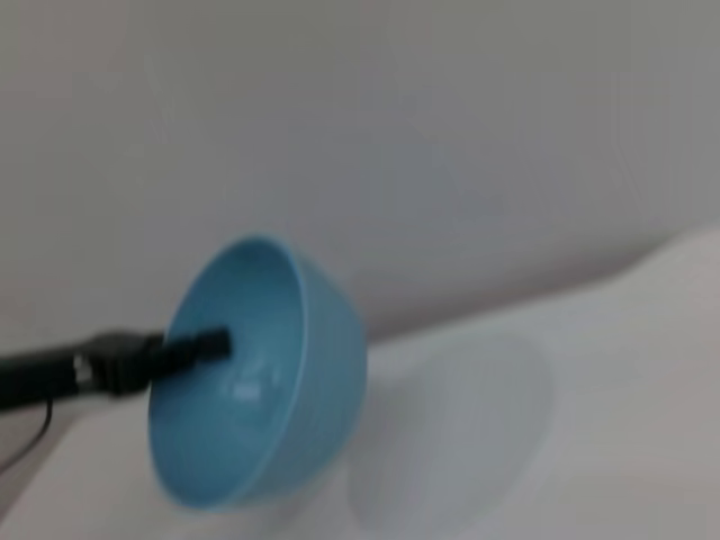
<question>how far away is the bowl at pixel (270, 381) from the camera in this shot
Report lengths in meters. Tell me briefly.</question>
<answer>From the viewpoint of this photo, the bowl at pixel (270, 381) is 0.450 m away.</answer>
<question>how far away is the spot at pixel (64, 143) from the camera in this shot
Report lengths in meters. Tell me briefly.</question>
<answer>From the viewpoint of this photo, the spot at pixel (64, 143) is 0.579 m away.</answer>
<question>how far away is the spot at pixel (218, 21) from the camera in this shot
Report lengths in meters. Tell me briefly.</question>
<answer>From the viewpoint of this photo, the spot at pixel (218, 21) is 0.469 m away.</answer>
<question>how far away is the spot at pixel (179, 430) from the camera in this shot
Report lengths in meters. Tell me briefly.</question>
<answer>From the viewpoint of this photo, the spot at pixel (179, 430) is 0.440 m away.</answer>
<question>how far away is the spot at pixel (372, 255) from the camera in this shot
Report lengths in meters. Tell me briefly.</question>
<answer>From the viewpoint of this photo, the spot at pixel (372, 255) is 0.583 m away.</answer>
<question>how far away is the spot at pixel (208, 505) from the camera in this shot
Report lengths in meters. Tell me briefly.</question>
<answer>From the viewpoint of this photo, the spot at pixel (208, 505) is 0.377 m away.</answer>
